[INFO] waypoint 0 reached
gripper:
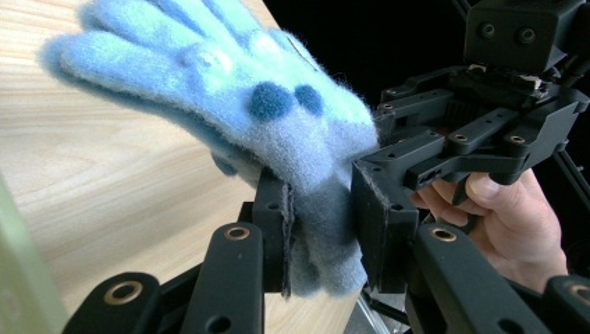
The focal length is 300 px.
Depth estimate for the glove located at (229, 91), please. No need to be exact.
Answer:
Roughly 84 mm.
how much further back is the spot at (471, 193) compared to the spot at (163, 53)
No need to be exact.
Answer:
About 71 mm.
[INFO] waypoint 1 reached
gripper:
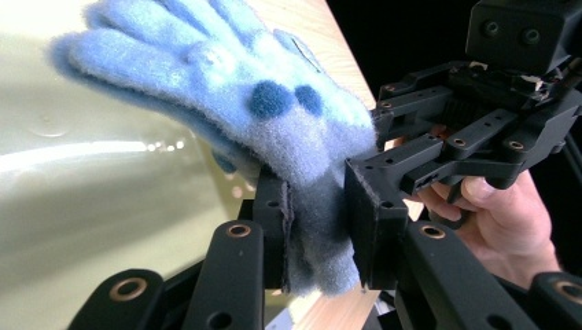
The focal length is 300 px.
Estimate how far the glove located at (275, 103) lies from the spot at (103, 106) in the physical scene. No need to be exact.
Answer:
The distance is about 164 mm.
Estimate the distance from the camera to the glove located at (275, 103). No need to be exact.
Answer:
About 87 mm from the camera.
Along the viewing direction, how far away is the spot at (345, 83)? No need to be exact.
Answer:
It's 580 mm away.
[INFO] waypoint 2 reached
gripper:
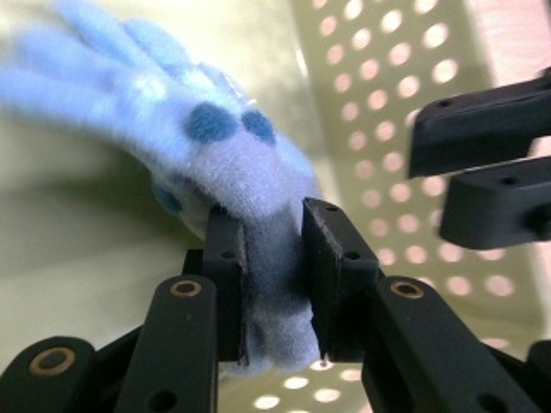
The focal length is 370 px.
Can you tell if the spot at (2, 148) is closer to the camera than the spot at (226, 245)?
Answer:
No.
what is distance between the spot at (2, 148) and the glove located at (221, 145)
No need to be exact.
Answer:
Looks like 85 mm.
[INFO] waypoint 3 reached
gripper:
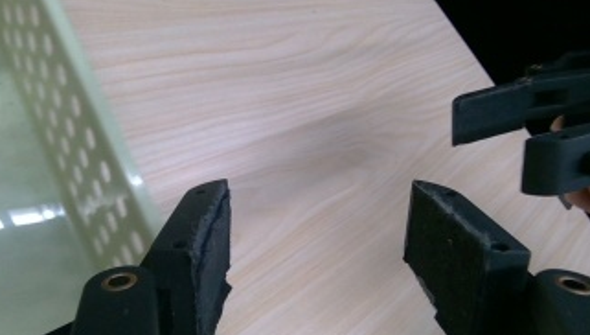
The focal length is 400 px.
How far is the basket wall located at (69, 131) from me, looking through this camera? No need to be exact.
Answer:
Looks like 168 mm.
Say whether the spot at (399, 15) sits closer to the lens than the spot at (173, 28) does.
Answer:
No.
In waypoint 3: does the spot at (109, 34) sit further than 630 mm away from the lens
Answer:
No.
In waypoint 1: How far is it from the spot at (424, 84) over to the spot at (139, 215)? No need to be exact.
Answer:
Around 195 mm, point to point.
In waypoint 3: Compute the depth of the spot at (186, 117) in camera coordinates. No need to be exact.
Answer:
265 mm, roughly.
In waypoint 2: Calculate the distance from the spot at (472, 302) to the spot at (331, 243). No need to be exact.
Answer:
Best guess: 125 mm.
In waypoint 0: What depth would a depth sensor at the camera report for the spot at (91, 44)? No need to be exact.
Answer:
I'd estimate 75 mm.
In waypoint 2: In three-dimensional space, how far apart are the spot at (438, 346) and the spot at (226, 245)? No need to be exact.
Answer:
Straight line: 38 mm.
